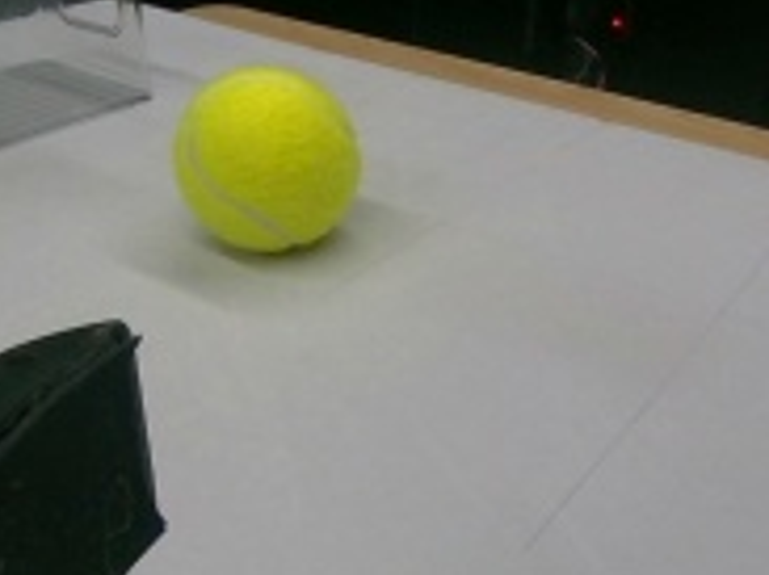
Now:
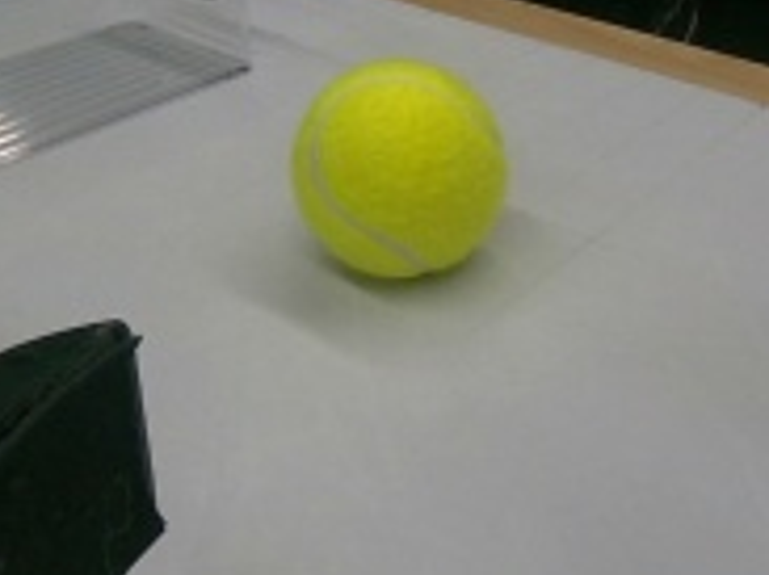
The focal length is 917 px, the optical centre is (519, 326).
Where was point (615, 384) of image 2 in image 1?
[447, 325]
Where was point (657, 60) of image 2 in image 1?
[524, 91]
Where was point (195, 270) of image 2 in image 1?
[90, 252]
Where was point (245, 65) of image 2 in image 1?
[146, 94]
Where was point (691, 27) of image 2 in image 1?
[599, 84]
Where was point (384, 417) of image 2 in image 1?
[247, 353]
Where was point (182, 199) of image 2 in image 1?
[81, 199]
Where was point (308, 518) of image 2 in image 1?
[176, 424]
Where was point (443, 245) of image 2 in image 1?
[302, 218]
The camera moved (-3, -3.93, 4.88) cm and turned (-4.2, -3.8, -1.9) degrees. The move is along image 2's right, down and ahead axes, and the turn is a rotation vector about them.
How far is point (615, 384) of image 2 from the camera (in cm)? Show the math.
In image 1: (447, 325)
Lens distortion: small
With the camera's turn undone = (447, 325) rotated by (4.2, 3.8, 1.9) degrees = (509, 256)
Parallax in y = 256 - 384 = -128 px
Pixels from centre = 256 - 326 = -70 px
Depth = (focal length * move down - pixels from centre * move ahead) / parallax = (917 * (-3.93) - (-70) * 4.88) / (-128) = (-3603.81 - (-341.6)) / (-128) = -3262.21 / (-128) = 25.5 cm
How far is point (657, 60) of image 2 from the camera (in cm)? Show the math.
In image 1: (524, 91)
Lens distortion: small
With the camera's turn undone = (524, 91) rotated by (4.2, 3.8, 1.9) degrees = (595, 18)
Parallax in x = 595 - 657 = -62 px
Pixels from centre = 595 - 519 = 76 px
Depth = (focal length * move right - pixels from centre * move ahead) / parallax = (917 * (-3) - 76 * 4.88) / (-62) = (-2751 - 370.88) / (-62) = -3121.88 / (-62) = 50.4 cm
